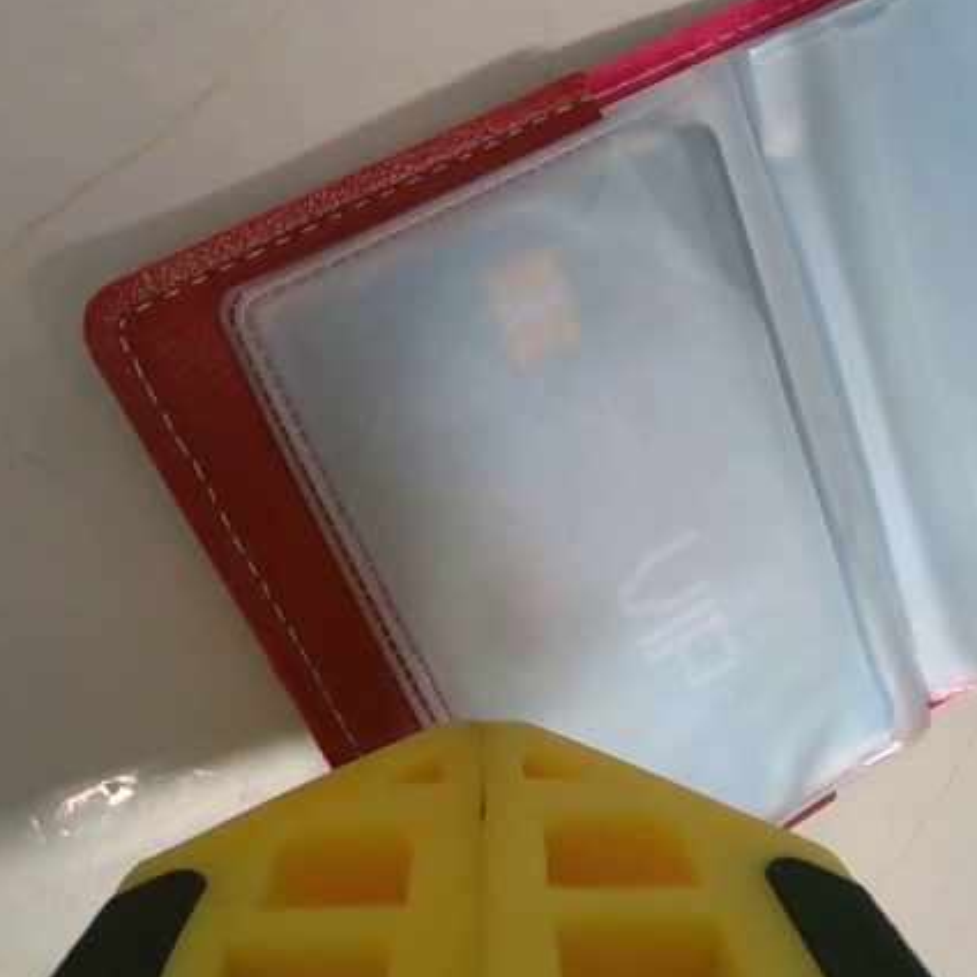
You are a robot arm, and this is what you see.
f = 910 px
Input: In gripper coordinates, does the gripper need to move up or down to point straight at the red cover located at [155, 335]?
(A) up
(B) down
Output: A
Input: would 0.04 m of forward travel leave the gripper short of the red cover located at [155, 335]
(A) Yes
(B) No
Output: B
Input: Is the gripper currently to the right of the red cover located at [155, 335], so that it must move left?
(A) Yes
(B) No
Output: A
